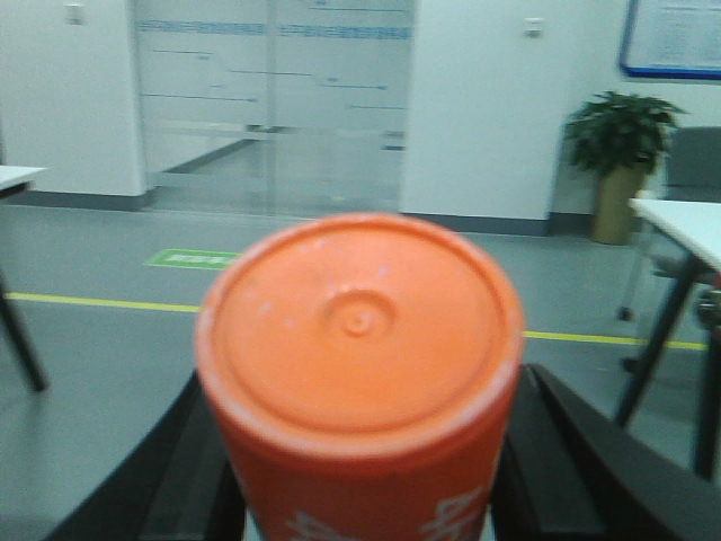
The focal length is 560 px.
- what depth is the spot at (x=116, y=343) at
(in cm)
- 216.7 cm.
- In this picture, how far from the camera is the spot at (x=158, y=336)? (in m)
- 2.239 m.
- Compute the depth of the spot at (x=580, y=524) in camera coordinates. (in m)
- 0.074 m.
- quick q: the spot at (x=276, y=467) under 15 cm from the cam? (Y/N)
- Y.
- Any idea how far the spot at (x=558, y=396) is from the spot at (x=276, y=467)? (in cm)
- 4.8 cm.
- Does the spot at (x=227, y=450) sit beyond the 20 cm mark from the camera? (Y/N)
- N.
